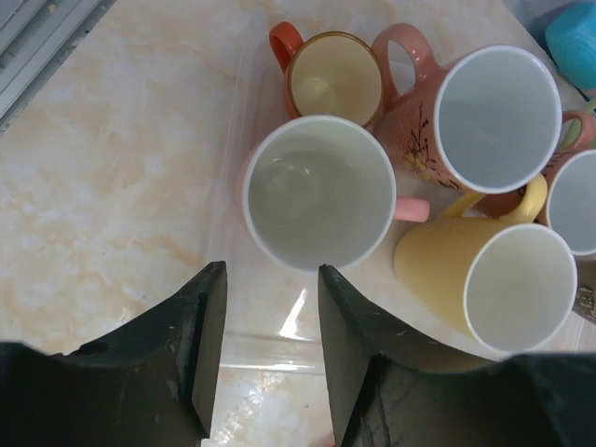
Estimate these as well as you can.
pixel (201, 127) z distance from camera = 287 mm.
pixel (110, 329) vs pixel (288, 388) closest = Pixel (110, 329).
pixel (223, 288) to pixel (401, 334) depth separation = 48 mm.
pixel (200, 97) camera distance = 285 mm.
